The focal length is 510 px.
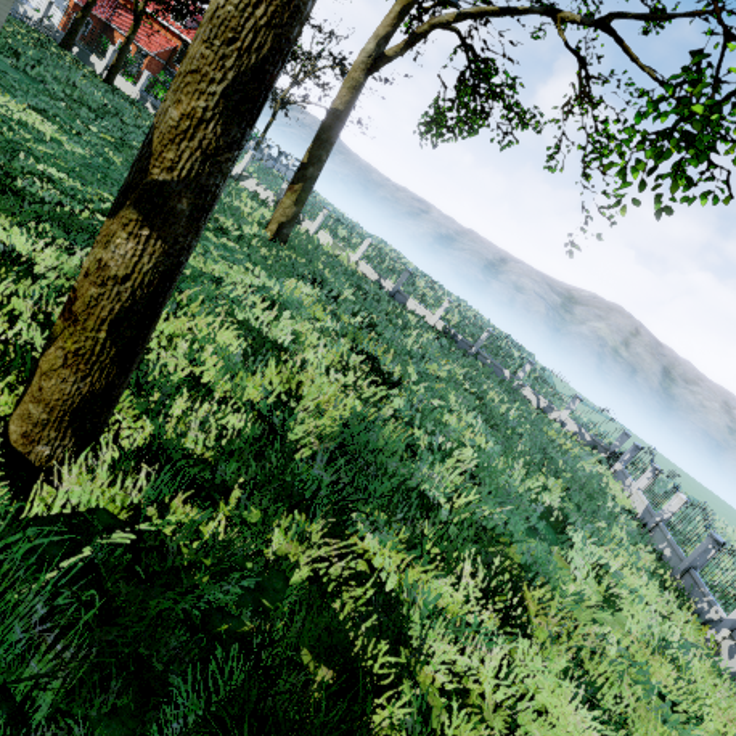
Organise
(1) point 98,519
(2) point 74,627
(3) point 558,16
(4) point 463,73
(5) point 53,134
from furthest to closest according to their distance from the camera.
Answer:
(4) point 463,73, (3) point 558,16, (5) point 53,134, (1) point 98,519, (2) point 74,627

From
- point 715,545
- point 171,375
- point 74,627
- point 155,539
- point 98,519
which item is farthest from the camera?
point 715,545

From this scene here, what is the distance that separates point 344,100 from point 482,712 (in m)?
21.8

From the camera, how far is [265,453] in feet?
28.4

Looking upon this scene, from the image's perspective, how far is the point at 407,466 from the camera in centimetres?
1188

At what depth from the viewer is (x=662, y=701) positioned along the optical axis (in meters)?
11.3

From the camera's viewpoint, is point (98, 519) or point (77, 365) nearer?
point (77, 365)

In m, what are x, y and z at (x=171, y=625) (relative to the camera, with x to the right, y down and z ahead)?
(-1.98, 2.54, 5.44)

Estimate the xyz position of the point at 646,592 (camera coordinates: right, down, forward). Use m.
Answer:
(7.79, 6.17, 15.36)

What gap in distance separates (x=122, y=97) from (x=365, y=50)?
1918cm

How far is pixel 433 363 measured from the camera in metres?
21.5

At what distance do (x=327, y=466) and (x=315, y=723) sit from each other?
14.5 feet

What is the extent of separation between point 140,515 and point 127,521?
0.21 m

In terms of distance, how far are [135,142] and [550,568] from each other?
24.0 m

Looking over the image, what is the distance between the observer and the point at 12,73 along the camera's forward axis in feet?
65.8

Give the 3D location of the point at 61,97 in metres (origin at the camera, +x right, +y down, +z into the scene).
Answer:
(-13.78, -12.19, 21.63)

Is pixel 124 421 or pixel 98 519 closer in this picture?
pixel 98 519

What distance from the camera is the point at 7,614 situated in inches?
179

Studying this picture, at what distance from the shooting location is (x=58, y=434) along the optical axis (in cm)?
566

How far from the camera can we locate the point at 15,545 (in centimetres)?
518

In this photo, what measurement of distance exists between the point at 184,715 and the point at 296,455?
4855 mm

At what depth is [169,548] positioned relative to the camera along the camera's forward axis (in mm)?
6192

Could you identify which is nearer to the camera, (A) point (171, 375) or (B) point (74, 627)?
(B) point (74, 627)
